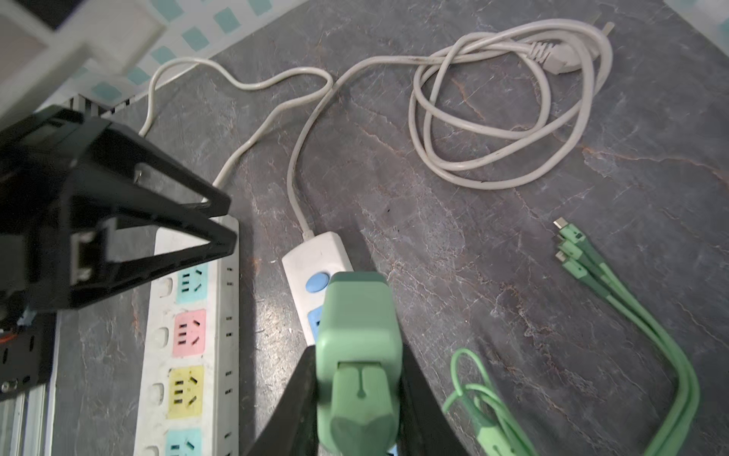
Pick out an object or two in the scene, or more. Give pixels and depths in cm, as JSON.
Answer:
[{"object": "green plug", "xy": [357, 347], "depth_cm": 7.6}, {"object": "long strip", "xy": [189, 335], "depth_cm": 22.2}]

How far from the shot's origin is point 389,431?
0.067 metres

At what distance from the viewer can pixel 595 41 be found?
0.665 feet

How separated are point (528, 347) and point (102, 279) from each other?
26.9cm

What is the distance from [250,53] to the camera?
35.1cm

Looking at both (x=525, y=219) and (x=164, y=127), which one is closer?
(x=525, y=219)

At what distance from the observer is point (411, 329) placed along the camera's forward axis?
209 millimetres

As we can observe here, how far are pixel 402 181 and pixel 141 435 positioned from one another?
299 millimetres

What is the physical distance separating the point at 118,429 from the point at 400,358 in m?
0.335

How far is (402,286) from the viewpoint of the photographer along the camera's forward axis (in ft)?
0.723

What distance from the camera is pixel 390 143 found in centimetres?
26.0

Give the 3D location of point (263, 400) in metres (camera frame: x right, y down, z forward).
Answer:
(-0.083, 0.149, 0.222)

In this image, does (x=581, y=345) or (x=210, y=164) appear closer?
(x=581, y=345)

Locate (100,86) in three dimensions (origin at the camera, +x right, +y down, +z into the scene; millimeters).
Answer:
(-435, -207, 428)

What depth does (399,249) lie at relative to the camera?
0.230 m

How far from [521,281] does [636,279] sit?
0.074 meters

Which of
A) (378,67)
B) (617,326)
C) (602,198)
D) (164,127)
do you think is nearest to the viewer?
(617,326)

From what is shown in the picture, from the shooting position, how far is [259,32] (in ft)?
1.176
